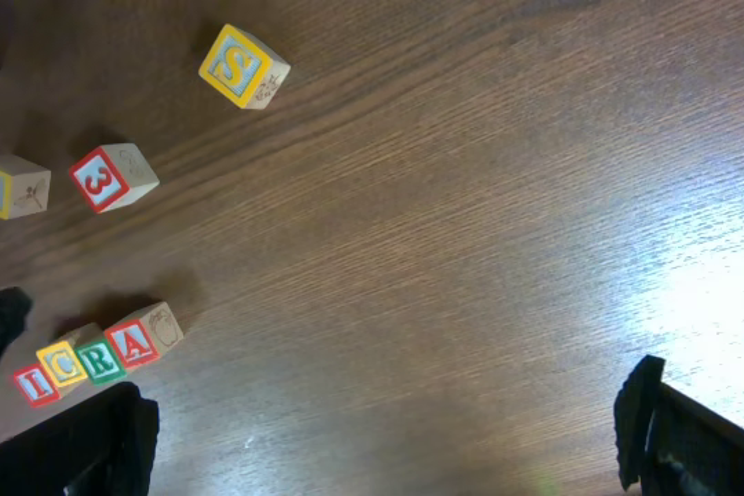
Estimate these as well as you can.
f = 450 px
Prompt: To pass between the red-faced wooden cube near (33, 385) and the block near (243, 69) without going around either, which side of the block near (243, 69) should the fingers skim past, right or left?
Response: left

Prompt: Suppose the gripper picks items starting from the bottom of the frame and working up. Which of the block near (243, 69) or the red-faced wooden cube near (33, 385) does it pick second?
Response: the block

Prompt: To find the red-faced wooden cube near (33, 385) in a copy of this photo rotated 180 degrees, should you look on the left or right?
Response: right

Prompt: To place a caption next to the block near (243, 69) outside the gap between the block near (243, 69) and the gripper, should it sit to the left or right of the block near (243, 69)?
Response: left

